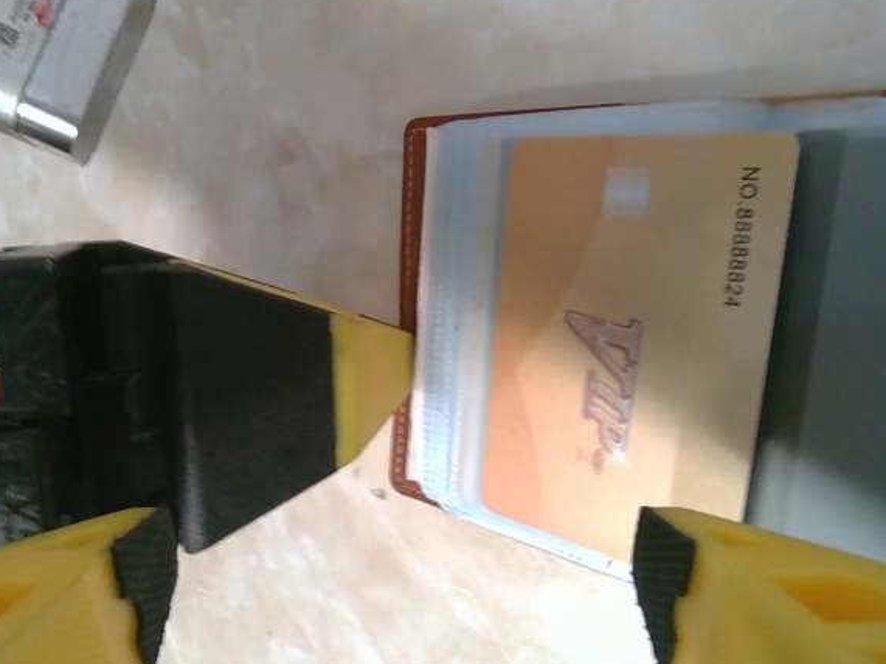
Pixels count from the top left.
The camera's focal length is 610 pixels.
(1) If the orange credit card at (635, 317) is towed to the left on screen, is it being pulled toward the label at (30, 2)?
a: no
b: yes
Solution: b
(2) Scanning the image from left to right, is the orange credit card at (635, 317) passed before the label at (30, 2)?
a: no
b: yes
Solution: a
